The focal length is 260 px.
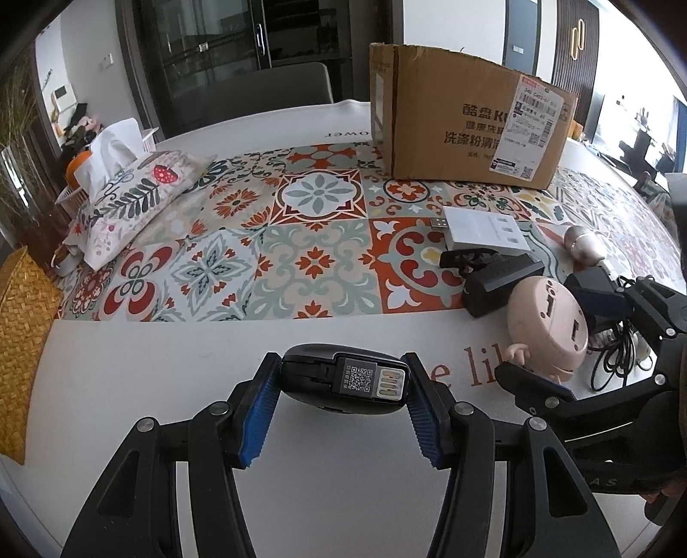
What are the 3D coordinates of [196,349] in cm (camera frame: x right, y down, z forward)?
(-10.0, 4.0, 16.2)

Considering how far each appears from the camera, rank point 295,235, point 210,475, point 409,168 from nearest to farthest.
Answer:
point 210,475 → point 295,235 → point 409,168

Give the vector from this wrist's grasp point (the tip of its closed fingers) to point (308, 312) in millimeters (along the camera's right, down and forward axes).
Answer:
(-21, -21, 45)

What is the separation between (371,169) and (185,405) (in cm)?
29.9

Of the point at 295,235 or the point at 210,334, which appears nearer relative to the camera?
the point at 210,334

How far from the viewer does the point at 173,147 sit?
0.470 metres

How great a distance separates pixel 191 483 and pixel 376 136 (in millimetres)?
376

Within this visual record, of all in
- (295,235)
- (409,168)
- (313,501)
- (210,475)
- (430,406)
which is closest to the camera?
(210,475)

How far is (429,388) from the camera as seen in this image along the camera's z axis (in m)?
0.088

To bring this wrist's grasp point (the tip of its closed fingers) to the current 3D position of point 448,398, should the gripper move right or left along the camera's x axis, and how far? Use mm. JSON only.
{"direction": "right", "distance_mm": 39}

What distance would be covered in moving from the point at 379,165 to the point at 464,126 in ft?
0.386

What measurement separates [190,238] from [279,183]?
117 mm

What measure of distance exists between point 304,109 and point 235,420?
2.106ft

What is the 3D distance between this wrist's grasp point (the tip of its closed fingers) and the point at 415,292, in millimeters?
80

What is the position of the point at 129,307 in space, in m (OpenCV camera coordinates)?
(-0.197, 0.014, 0.188)

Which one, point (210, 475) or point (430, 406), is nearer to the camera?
point (210, 475)

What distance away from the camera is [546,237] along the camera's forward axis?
0.693 ft

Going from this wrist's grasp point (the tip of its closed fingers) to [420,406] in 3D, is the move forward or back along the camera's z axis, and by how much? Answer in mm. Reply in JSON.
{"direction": "back", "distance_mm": 45}

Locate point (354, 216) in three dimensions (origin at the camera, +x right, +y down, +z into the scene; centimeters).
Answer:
(1.3, -6.9, 23.4)

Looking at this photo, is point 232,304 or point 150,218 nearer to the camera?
point 232,304

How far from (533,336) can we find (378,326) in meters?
0.097

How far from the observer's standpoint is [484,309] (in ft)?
0.517

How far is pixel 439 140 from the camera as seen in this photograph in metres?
0.221

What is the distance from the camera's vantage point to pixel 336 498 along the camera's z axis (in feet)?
0.350

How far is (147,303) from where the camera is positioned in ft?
0.619

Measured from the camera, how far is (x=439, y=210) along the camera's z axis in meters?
0.236

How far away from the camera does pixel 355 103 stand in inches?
19.78
